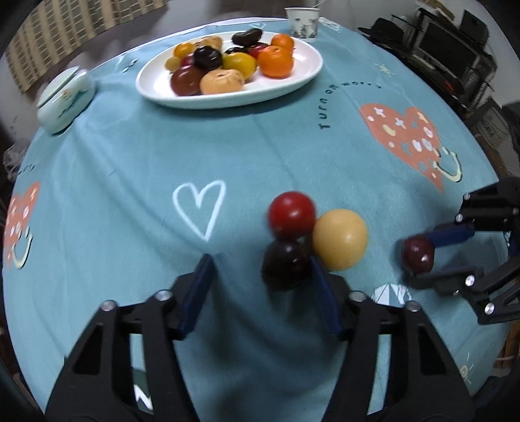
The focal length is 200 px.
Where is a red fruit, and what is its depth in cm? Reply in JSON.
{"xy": [292, 215], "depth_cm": 11.8}
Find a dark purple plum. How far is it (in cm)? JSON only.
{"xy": [286, 265], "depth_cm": 10.6}
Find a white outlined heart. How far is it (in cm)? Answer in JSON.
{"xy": [198, 204], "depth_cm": 14.3}
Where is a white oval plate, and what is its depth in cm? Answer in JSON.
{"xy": [305, 64], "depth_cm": 22.0}
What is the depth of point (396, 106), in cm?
20.8
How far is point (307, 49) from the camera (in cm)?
22.4
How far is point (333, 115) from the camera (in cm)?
19.1
